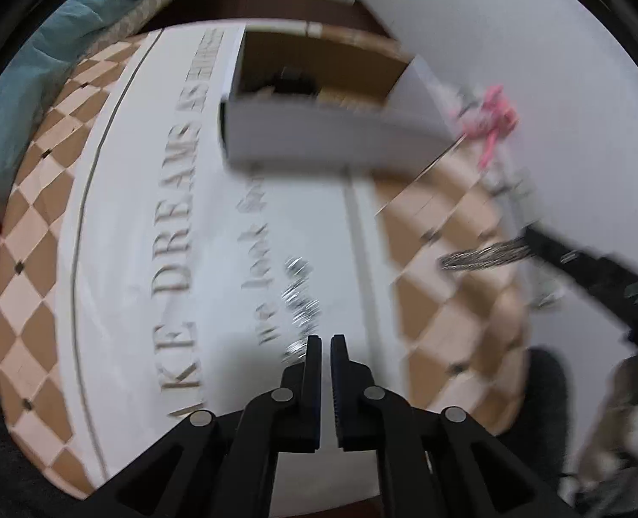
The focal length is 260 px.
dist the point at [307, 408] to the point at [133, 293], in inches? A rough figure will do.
6 inches

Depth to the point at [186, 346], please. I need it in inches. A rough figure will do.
6 inches

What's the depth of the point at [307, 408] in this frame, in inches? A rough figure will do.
3 inches

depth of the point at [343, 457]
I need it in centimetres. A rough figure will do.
15 centimetres

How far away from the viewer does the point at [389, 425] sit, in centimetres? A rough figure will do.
6 centimetres

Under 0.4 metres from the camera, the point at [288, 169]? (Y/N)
Y

